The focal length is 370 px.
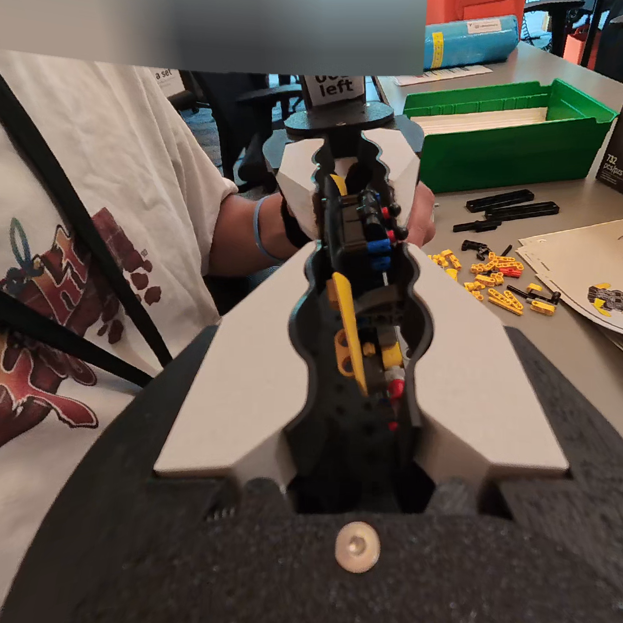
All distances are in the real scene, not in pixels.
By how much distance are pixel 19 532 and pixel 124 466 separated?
0.164 meters

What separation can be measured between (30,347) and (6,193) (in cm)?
7.9

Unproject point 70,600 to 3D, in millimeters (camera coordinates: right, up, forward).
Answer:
(-30, -37, 56)

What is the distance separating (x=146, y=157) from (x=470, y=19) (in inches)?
48.49

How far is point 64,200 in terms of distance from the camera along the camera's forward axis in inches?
9.12

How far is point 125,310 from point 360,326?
0.190 m

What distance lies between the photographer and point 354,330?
0.126 metres

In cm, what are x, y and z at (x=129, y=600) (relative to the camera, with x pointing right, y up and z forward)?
(-2.1, -3.4, 5.1)

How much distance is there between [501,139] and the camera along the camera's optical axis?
19.73 inches

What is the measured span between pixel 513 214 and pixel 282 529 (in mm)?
557

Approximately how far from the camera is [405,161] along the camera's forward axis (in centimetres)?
17.7

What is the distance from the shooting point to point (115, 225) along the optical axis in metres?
0.270

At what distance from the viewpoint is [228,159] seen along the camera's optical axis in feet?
4.568

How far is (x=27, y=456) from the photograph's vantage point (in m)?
0.199

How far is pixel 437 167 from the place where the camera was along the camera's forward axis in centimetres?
54.7

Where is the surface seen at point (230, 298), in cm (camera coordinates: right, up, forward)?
(-9.8, 2.1, 50.1)

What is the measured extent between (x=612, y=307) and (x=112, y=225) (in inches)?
17.85

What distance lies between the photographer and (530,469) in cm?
6.0
